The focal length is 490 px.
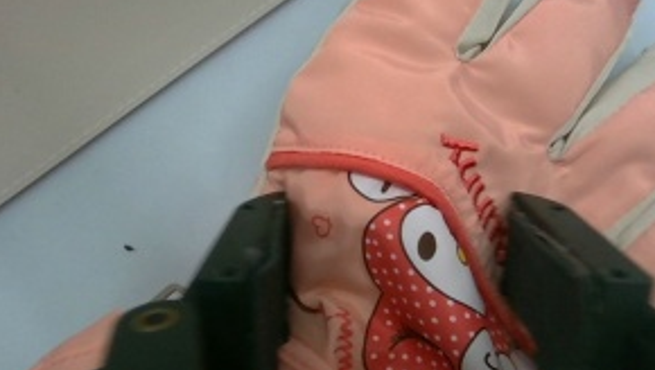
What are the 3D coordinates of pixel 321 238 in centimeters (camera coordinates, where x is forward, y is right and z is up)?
(9.1, -0.1, -1.0)

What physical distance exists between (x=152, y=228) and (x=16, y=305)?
4.0 centimetres

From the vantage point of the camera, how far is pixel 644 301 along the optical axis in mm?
65

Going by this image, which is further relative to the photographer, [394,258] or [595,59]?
[595,59]

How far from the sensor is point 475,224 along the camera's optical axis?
0.093 m

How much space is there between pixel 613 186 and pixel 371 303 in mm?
62

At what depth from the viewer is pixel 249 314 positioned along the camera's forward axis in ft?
0.232

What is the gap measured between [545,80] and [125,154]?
0.118 meters

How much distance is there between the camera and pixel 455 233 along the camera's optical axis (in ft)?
0.295

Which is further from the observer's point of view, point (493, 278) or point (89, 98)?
point (89, 98)

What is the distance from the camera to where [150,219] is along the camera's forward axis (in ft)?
0.463

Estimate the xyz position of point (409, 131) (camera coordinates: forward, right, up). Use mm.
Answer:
(98, 17, 11)

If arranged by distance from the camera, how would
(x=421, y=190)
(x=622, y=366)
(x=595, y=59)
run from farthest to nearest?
(x=595, y=59) → (x=421, y=190) → (x=622, y=366)

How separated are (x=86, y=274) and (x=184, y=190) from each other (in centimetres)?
3.4

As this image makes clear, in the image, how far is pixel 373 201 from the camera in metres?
0.090

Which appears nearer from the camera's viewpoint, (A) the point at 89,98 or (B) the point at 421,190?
(B) the point at 421,190

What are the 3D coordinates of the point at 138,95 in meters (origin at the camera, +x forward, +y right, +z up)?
(0.155, -0.057, 0.027)

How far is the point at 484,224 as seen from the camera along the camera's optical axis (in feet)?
0.309

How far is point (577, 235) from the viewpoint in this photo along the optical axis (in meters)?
0.079

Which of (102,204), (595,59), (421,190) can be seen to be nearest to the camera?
(421,190)

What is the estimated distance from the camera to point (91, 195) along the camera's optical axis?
146 mm

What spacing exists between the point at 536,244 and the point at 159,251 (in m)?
0.099

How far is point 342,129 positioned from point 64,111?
90mm
